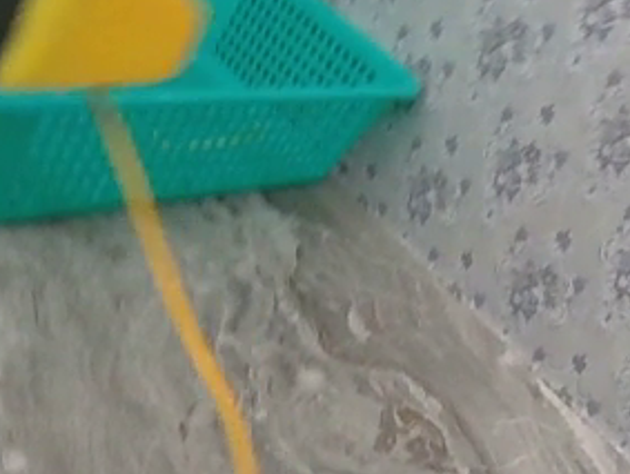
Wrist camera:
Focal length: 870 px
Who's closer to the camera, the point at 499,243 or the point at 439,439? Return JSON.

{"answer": "point at 439,439"}

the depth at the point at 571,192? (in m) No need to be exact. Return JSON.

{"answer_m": 0.58}

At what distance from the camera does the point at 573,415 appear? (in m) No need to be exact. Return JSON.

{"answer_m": 0.56}

